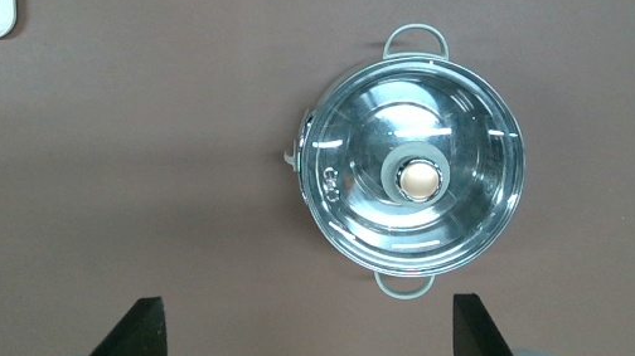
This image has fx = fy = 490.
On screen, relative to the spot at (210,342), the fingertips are higher.
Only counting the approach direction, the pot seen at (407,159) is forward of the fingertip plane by 32.3 cm.
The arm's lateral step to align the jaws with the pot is 7.9 cm right.
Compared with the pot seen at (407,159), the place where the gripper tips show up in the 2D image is lower.
